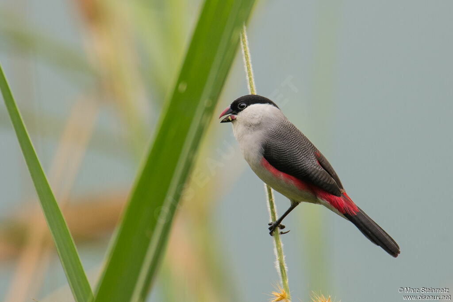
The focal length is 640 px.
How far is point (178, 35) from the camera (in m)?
0.417
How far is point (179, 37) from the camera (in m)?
0.417
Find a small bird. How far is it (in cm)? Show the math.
Location: (295, 165)
Endpoints: (229, 105), (397, 256)
Size in the image = √((397 − 229)² + (256 − 105)²) = 226 px
Actual size ≈ 11.3 cm
Depth = focal length × actual size / size in the image = 640 × 11.3 / 226 = 32.0 cm
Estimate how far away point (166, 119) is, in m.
0.209
